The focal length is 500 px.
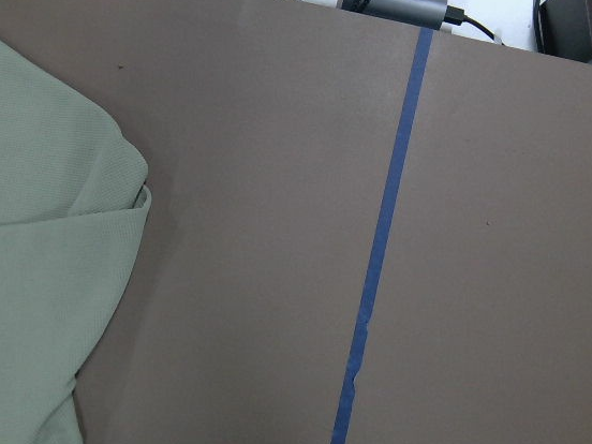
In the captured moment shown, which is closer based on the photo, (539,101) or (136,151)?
(136,151)

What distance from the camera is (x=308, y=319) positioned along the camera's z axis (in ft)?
1.174

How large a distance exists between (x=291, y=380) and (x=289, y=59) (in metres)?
0.235

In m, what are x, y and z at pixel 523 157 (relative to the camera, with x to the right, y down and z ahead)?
(0.171, -0.049, 0.373)

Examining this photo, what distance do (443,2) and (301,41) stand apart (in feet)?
0.539

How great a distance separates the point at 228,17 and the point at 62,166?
0.165m

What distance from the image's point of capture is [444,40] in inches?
14.84

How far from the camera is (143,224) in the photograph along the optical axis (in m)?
0.351

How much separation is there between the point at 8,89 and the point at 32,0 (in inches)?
2.75

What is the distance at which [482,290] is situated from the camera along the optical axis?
0.365 metres

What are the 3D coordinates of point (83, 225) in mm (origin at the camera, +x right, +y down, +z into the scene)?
(-152, 3, 352)

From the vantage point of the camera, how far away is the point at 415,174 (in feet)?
1.210

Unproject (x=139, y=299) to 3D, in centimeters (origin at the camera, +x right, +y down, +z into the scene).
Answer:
(-11.2, 5.6, 35.6)

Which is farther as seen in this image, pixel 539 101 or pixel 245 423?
pixel 539 101

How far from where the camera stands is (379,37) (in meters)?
0.375

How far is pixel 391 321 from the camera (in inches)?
14.18

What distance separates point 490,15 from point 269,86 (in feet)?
0.854

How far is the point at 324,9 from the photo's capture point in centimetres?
37.5

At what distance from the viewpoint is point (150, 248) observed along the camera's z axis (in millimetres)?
359

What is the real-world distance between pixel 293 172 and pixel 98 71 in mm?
162
